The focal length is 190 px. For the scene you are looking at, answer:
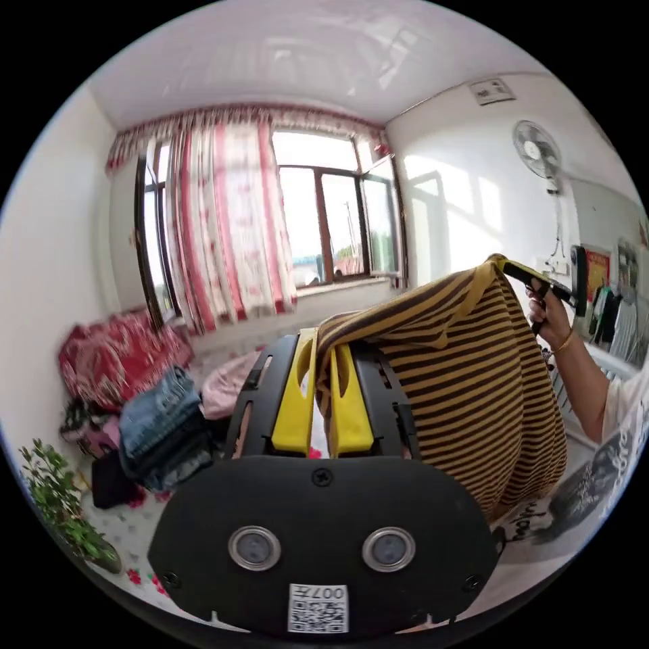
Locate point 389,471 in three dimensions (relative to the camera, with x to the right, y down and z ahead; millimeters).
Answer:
(19, 43, 47)

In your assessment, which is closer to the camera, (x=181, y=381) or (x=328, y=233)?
(x=181, y=381)

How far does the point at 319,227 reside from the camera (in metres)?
1.956

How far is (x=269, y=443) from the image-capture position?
0.203ft

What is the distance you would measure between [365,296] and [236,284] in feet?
5.442

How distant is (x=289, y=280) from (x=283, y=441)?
5.609ft

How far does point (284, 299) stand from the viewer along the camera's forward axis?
1.710 m

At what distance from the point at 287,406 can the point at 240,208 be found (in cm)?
169.7

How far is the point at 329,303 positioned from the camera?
226.4 centimetres

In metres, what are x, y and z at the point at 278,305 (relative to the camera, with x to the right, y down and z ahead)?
(-0.453, -0.233, 1.710)

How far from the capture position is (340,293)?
230.1 centimetres

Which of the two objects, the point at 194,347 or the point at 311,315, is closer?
the point at 194,347

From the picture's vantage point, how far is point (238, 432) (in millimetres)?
62

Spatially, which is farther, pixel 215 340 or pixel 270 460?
pixel 215 340

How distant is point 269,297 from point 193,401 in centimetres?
122.2

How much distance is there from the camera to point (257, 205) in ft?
4.316

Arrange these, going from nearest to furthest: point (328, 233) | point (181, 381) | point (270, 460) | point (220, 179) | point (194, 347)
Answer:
point (270, 460) < point (181, 381) < point (220, 179) < point (194, 347) < point (328, 233)

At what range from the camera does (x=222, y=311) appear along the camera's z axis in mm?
1424

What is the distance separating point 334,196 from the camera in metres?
1.906

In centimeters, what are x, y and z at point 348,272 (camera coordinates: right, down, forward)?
(28.2, -77.0, 243.2)

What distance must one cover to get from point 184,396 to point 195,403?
0.056m

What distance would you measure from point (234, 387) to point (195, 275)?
1.049 meters

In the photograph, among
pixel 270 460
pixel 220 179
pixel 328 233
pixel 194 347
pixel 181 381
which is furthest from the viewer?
pixel 328 233
